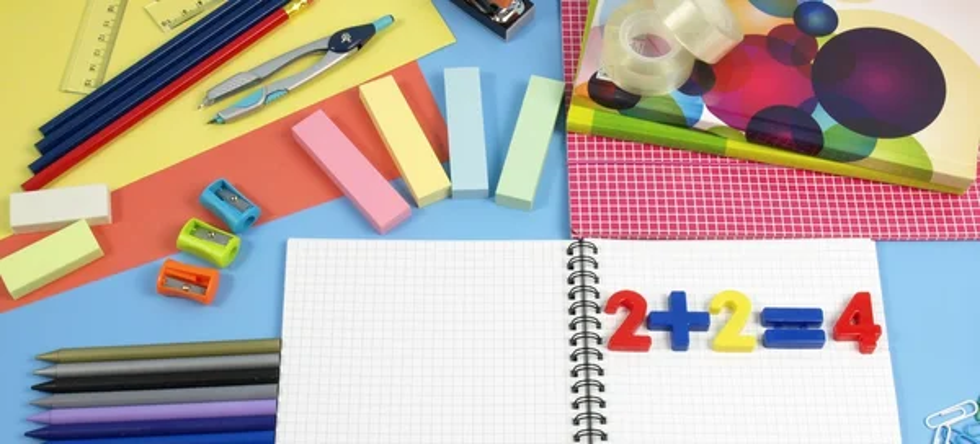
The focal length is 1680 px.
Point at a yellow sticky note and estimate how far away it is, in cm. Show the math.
Location: (405, 141)
Edges: (374, 80), (436, 201)
Apparent size = √((436 - 374)² + (201 - 80)²) = 136 px
Actual size ≈ 5.2 cm
Distance = focal length · actual size / apparent size = 1680 · 5.2 / 136 = 64.2 cm
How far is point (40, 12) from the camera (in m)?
0.67
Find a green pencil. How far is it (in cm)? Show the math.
Location: (162, 350)
Edges: (38, 356), (280, 346)
Apparent size = √((280 - 38)² + (356 - 346)²) = 242 px
Actual size ≈ 8.6 cm
Distance = focal length · actual size / apparent size = 1680 · 8.6 / 242 = 59.7 cm
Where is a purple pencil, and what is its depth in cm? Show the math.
Location: (152, 413)
Edges: (31, 417), (273, 407)
Apparent size = √((273 - 31)² + (417 - 407)²) = 242 px
Actual size ≈ 8.5 cm
Distance = focal length · actual size / apparent size = 1680 · 8.5 / 242 = 59.0 cm
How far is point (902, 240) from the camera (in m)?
0.63
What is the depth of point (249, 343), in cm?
60.1
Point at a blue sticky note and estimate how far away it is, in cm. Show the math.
Location: (466, 134)
Edges: (461, 69), (471, 198)
Apparent size = √((471 - 461)² + (198 - 69)²) = 129 px
Actual size ≈ 4.9 cm
Distance = focal length · actual size / apparent size = 1680 · 4.9 / 129 = 63.8 cm
